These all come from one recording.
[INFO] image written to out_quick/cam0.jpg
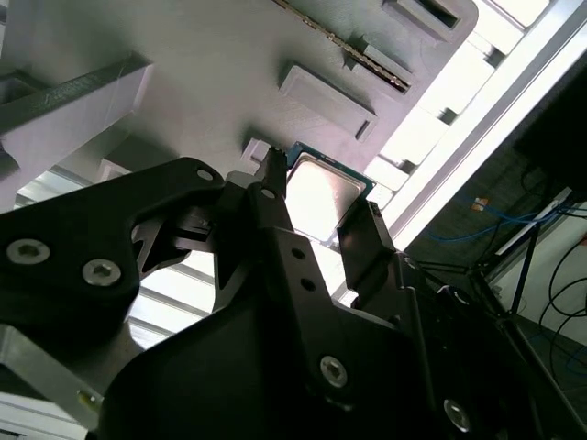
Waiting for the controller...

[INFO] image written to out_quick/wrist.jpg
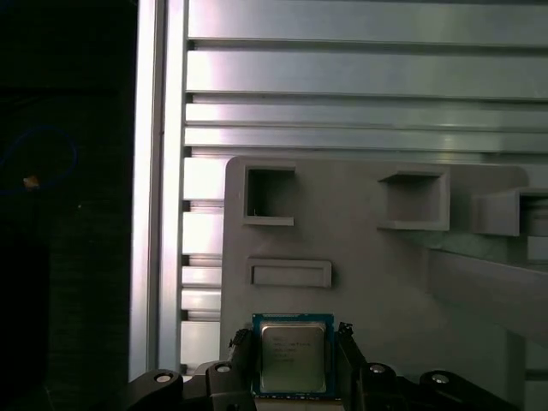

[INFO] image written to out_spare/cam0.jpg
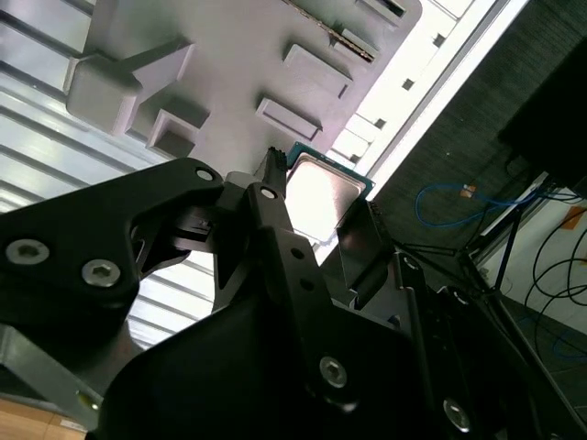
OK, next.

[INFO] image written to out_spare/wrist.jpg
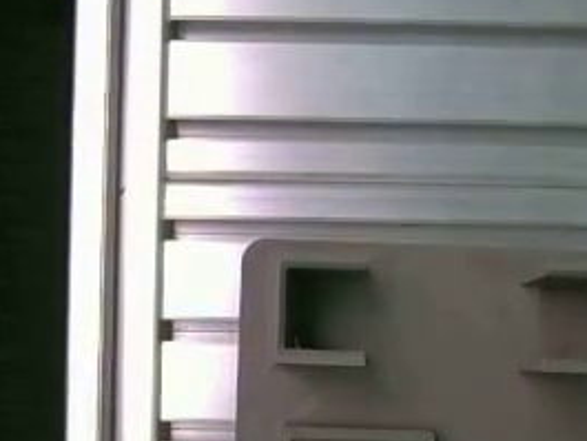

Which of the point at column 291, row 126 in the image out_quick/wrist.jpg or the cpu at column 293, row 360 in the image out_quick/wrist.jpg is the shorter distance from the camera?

the cpu at column 293, row 360 in the image out_quick/wrist.jpg

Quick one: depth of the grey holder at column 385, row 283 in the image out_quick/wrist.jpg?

0.240 m

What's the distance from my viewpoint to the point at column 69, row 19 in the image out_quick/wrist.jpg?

1.132 m

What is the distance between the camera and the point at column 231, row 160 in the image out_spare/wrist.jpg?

0.359 m

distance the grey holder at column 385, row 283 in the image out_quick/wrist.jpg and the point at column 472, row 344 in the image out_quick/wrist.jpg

0.076 m

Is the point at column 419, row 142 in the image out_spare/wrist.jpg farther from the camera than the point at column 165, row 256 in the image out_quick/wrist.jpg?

yes

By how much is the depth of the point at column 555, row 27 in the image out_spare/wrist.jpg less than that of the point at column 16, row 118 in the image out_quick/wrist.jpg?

0.765 m

